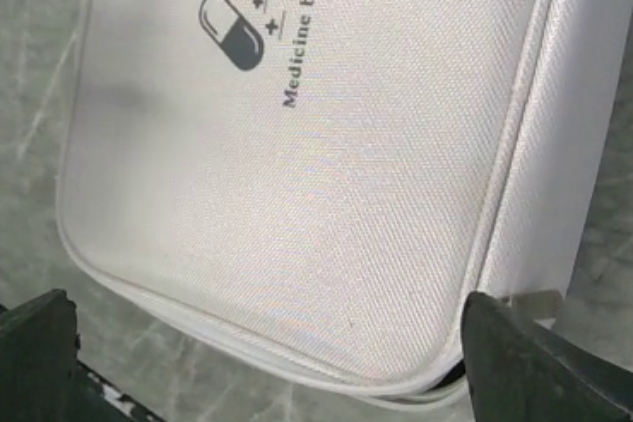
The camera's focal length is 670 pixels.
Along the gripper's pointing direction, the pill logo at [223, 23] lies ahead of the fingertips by 16.2cm.
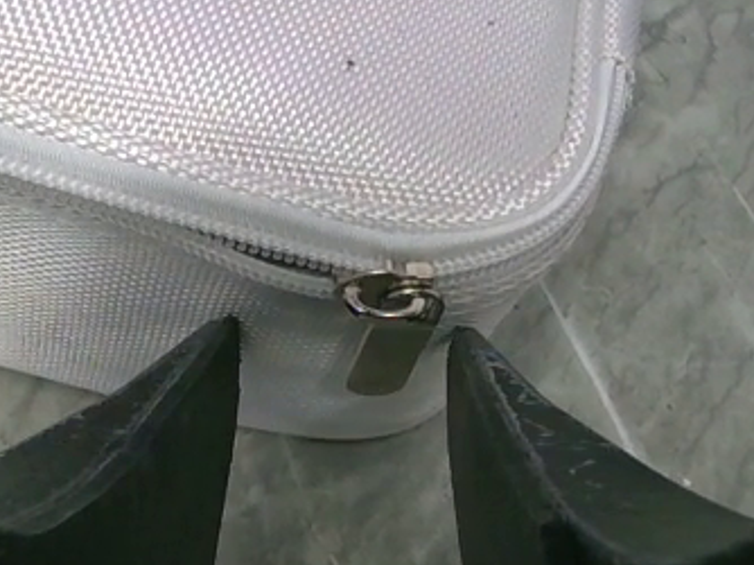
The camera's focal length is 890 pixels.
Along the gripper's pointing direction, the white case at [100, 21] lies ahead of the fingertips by 2.1cm.
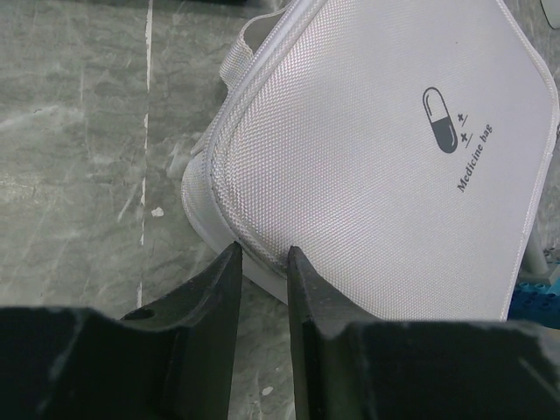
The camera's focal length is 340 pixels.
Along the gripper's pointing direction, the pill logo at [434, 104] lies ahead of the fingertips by 9.4cm.
